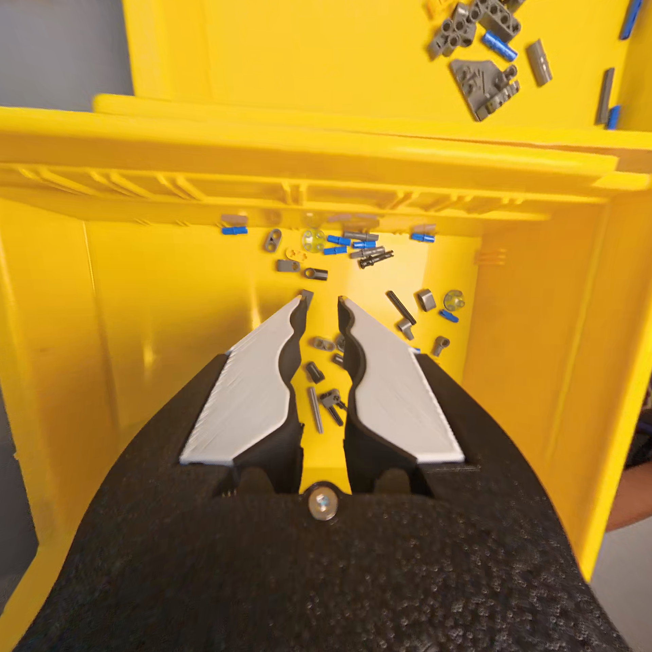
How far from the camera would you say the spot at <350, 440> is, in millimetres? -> Around 79 millimetres
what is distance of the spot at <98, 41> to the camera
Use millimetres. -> Around 151 millimetres
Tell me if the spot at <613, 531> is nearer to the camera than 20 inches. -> Yes
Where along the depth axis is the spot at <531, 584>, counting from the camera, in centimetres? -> Around 4.2 centimetres
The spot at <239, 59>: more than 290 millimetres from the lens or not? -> No
